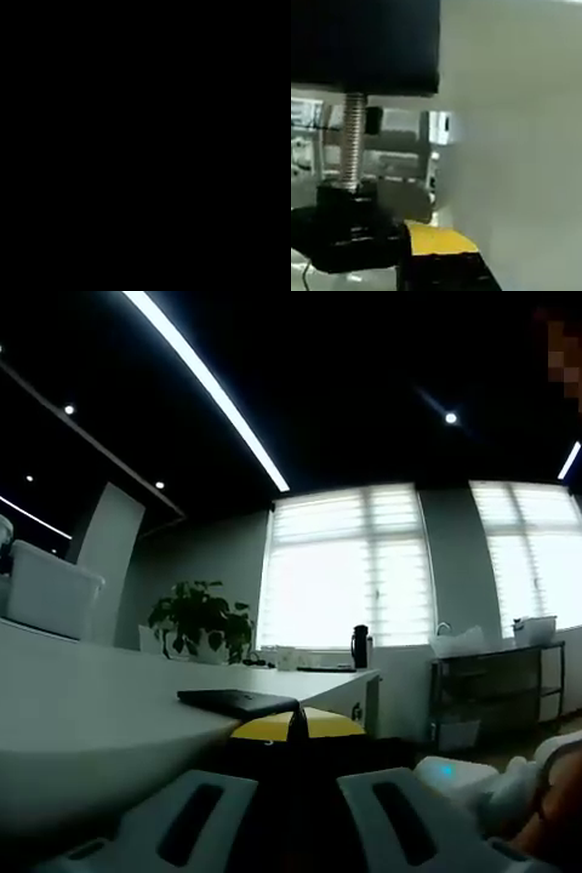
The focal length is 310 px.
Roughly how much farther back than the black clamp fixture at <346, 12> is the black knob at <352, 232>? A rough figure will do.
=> ~3 centimeters
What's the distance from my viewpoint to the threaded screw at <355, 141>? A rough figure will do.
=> ~10 centimeters
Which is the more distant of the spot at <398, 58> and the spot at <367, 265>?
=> the spot at <367, 265>
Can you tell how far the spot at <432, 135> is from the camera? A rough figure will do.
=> ~130 centimeters
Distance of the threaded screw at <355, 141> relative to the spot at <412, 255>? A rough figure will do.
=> ~4 centimeters
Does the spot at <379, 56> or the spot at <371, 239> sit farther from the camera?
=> the spot at <371, 239>
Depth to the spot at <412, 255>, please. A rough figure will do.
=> ~9 centimeters
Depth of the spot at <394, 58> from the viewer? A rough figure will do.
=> ~7 centimeters
